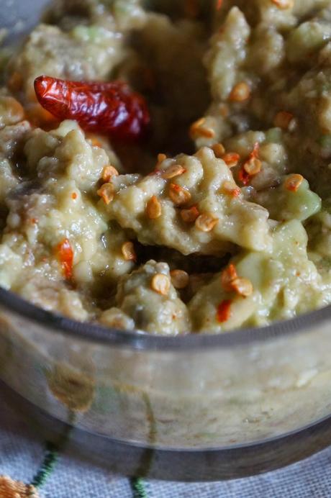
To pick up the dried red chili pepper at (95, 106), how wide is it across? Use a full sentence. To fit around the dried red chili pepper at (95, 106), the fingers should spread 0.9 centimeters.
